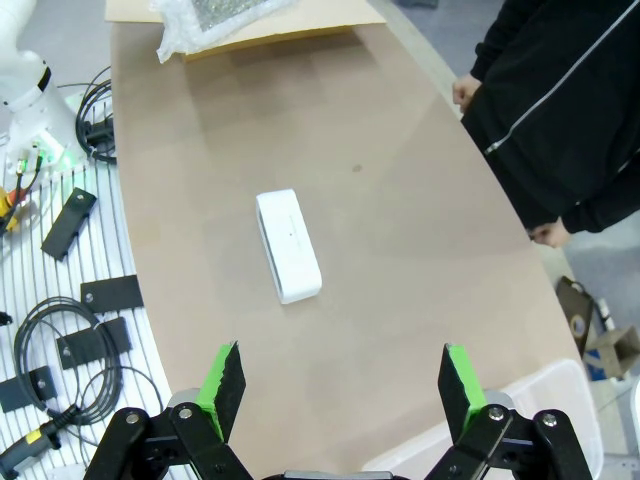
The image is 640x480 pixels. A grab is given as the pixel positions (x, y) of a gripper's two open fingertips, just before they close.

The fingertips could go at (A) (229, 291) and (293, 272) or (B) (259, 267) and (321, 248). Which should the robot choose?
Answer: B

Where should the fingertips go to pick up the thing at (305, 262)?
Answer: [[261, 253], [313, 240]]

